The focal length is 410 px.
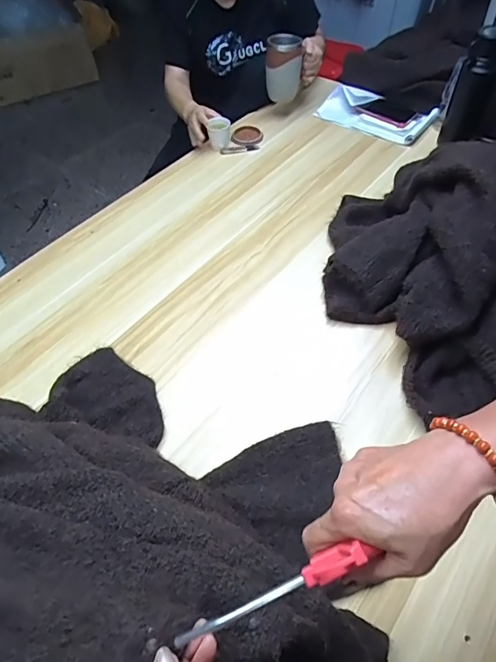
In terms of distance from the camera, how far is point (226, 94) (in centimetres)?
123.7

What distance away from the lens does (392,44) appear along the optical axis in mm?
1088

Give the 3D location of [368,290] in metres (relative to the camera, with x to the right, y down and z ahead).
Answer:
(0.207, -0.070, 0.709)

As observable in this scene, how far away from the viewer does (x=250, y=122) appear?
1.097 metres

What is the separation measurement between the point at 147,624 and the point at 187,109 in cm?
114.6

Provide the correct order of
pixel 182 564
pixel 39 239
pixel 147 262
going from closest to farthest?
pixel 182 564, pixel 147 262, pixel 39 239

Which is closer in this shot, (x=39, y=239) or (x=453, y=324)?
(x=453, y=324)

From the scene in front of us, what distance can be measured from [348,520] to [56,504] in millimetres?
298

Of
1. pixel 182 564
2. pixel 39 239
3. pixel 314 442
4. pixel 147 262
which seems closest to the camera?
pixel 182 564

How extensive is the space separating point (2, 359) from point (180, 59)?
3.198 feet

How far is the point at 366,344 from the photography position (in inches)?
28.52

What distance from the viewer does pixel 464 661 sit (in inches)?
17.89

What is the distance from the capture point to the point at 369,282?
708 mm

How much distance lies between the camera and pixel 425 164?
2.509 ft

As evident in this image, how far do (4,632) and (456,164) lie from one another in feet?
2.622

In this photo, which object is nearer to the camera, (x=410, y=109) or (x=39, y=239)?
(x=410, y=109)

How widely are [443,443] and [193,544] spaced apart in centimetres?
25.2

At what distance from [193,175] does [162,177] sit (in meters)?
0.077

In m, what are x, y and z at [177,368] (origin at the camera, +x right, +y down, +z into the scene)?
(-0.122, 0.065, 0.715)

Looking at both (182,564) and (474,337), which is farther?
(474,337)

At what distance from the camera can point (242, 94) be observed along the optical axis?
1239mm

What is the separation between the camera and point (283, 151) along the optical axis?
1.055m

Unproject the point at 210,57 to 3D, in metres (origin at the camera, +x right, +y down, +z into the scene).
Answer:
(-0.105, -0.771, 1.159)
